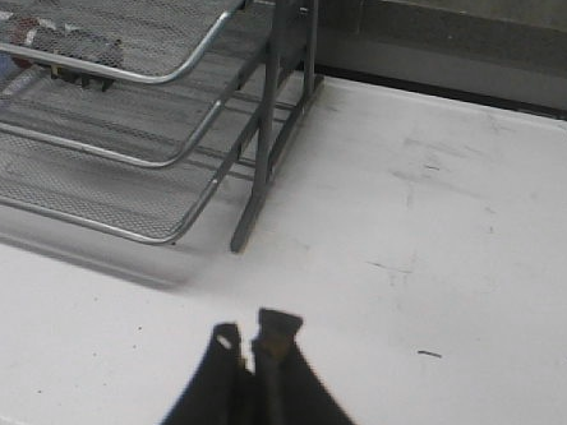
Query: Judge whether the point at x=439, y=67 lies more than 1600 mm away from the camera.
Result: No
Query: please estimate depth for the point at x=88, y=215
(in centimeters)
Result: 43.3
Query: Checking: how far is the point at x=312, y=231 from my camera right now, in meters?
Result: 0.504
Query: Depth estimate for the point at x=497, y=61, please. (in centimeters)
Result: 64.5
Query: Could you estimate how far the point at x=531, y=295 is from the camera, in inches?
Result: 18.7
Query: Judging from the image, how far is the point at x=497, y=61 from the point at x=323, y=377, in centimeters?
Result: 39.9
